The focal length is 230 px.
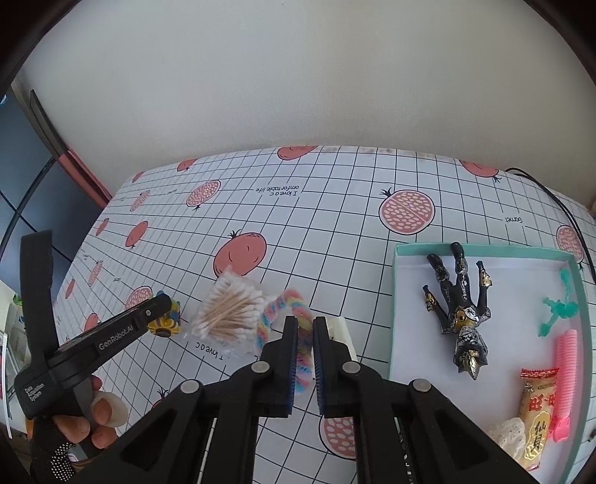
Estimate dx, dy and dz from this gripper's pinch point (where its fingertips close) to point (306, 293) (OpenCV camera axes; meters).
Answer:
(0.003, -0.007, 0.088)

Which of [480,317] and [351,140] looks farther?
[351,140]

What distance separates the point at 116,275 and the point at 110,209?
1.279 ft

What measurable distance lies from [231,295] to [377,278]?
136 millimetres

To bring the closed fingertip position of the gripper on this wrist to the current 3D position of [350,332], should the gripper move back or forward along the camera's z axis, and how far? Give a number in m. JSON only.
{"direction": "forward", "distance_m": 0.057}

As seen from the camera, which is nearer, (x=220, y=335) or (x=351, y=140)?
(x=220, y=335)

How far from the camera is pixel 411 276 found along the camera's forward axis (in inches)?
7.52

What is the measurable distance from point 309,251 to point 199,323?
0.13 m

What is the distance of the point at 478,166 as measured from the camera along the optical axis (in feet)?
0.77

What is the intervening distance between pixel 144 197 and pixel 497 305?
0.69m

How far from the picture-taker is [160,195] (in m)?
0.43

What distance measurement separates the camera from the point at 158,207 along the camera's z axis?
0.40m

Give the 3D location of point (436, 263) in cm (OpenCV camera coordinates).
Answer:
(11.5, 0.0, 17.2)

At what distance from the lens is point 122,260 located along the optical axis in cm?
35.2

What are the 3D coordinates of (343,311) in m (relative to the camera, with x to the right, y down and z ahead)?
(0.037, 0.043, 0.198)

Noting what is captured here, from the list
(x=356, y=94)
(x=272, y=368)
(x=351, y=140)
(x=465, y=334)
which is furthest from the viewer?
(x=351, y=140)

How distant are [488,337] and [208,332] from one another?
0.25m

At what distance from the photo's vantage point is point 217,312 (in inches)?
7.92

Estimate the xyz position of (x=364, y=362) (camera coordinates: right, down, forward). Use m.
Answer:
(0.050, 0.081, 0.170)

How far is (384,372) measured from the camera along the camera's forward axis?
6.31 inches

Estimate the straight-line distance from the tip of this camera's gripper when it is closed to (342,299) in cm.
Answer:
8.3

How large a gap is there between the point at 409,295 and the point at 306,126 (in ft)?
1.21

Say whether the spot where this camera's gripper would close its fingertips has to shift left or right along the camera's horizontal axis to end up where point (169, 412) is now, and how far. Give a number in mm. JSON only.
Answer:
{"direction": "left", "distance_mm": 40}

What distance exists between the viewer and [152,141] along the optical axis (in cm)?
55.5

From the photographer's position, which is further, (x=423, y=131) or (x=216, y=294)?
(x=423, y=131)

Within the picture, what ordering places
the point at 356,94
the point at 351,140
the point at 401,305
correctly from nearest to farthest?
the point at 401,305
the point at 356,94
the point at 351,140

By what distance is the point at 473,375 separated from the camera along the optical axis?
0.12 metres
